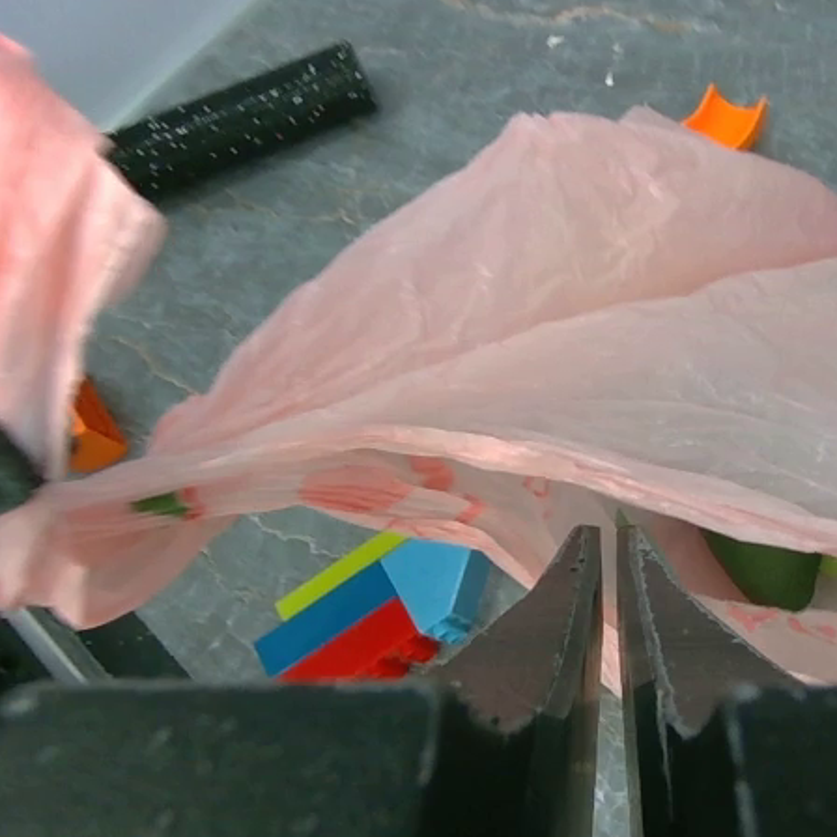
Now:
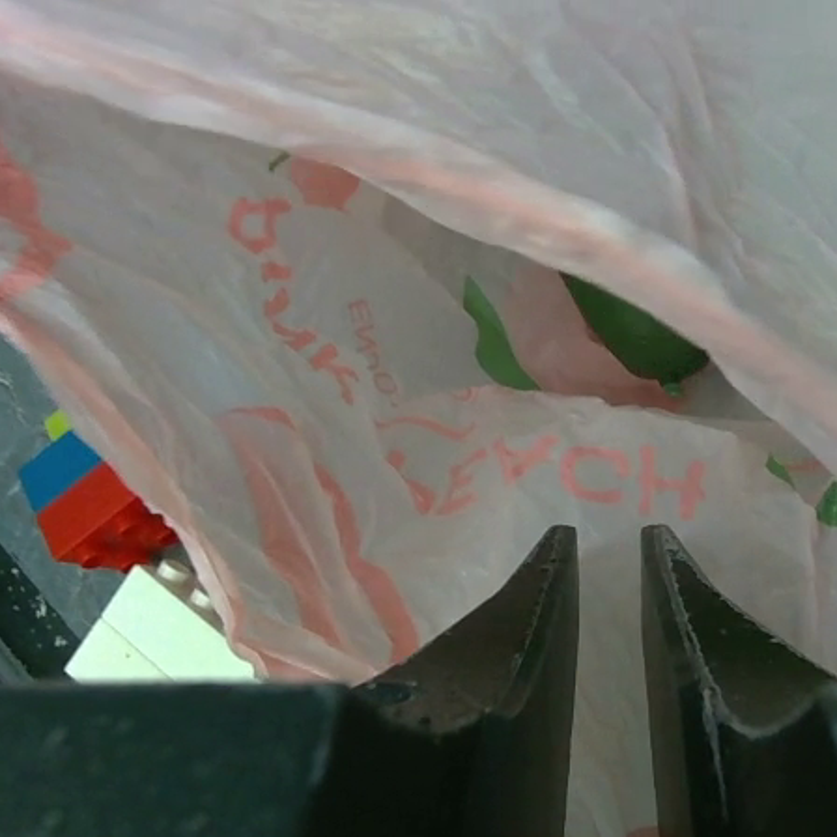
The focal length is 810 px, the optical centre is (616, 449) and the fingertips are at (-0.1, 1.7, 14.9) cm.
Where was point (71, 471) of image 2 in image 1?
[322, 632]
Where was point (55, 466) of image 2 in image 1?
[299, 632]
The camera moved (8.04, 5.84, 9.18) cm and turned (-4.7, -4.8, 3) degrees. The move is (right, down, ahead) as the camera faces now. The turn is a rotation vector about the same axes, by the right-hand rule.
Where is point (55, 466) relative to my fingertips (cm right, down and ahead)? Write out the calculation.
Match in image 1: (299, 632)
Lens distortion: small
Without the rotation = (299, 632) rotated by (4.7, 4.8, -3) degrees = (387, 573)
Disparity in x = 387 - 55 = 332 px
Pixels from centre = 387 - 616 = -229 px
Depth = (focal length × move right - pixels from centre × move ahead) / disparity = (810 × 8.04 - (-229) × 9.18) / 332 = (6512.4 - (-2102.22)) / 332 = 8614.62 / 332 = 25.9 cm
Right of the camera ≈ -18.2 cm
Down from the camera ≈ 0.5 cm
Offset = (right, down, depth) - fingertips = (-18.2, 0.5, 25.9) - (-0.1, 1.7, 14.9) = (-18.1, -1.2, 11.0) cm
Would closing now pinch that exact spot? no
